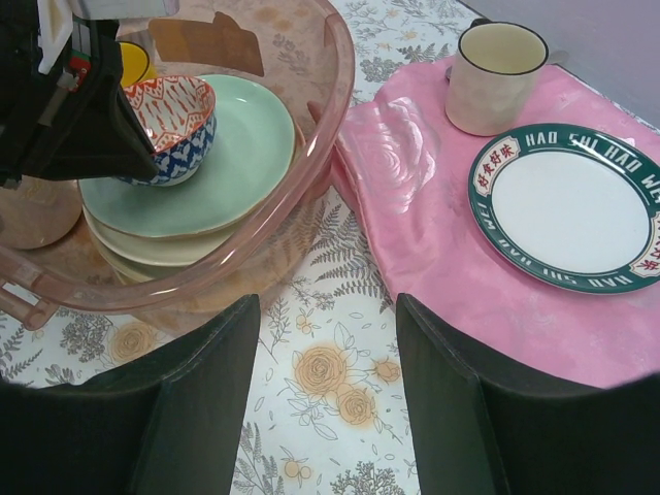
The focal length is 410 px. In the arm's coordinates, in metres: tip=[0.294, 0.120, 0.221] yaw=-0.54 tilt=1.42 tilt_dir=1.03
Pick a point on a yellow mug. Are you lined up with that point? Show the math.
Yellow mug: pixel (138, 67)
Where the gripper would land if it went straight down: (337, 409)
Offset right in the image ≈ -0.204 m
Offset up in the image ≈ 0.322 m
Image right, in the arm's axes = (cos(yaw), sin(yaw)) = (cos(-0.54), sin(-0.54)) = (0.858, -0.514)
Image up, in the arm's axes = (-sin(yaw), cos(yaw)) = (0.514, 0.858)
Move = offset right · image right + offset up · image up = -0.204 · (0.858, -0.514) + 0.322 · (0.514, 0.858) = (-0.010, 0.381) m
Target = tip + move = (0.294, 0.120) + (-0.010, 0.381) = (0.284, 0.501) m
Length of the move = √((-0.010)² + 0.381²) = 0.381 m
Lined up (within 0.02 m)? 0.381 ≥ 0.02, so no
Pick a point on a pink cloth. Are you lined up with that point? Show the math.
Pink cloth: pixel (402, 170)
Where the gripper would land if it went straight down: (337, 409)
Offset right in the image ≈ 0.070 m
Offset up in the image ≈ 0.235 m
Image right, in the arm's axes = (cos(yaw), sin(yaw)) = (cos(-0.54), sin(-0.54)) = (0.858, -0.514)
Image up, in the arm's axes = (-sin(yaw), cos(yaw)) = (0.514, 0.858)
Move = offset right · image right + offset up · image up = 0.070 · (0.858, -0.514) + 0.235 · (0.514, 0.858) = (0.181, 0.166) m
Target = tip + move = (0.294, 0.120) + (0.181, 0.166) = (0.475, 0.286) m
Length of the move = √(0.181² + 0.166²) = 0.246 m
Lined up (within 0.02 m)? 0.246 ≥ 0.02, so no
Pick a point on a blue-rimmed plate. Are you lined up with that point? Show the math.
Blue-rimmed plate: pixel (564, 196)
Where the gripper would land if it went straight down: (337, 409)
Offset right in the image ≈ 0.230 m
Offset up in the image ≈ 0.198 m
Image right, in the arm's axes = (cos(yaw), sin(yaw)) = (cos(-0.54), sin(-0.54)) = (0.858, -0.514)
Image up, in the arm's axes = (-sin(yaw), cos(yaw)) = (0.514, 0.858)
Move = offset right · image right + offset up · image up = 0.230 · (0.858, -0.514) + 0.198 · (0.514, 0.858) = (0.299, 0.052) m
Target = tip + move = (0.294, 0.120) + (0.299, 0.052) = (0.593, 0.172) m
Length of the move = √(0.299² + 0.052²) = 0.303 m
Lined up (within 0.02 m)? 0.303 ≥ 0.02, so no
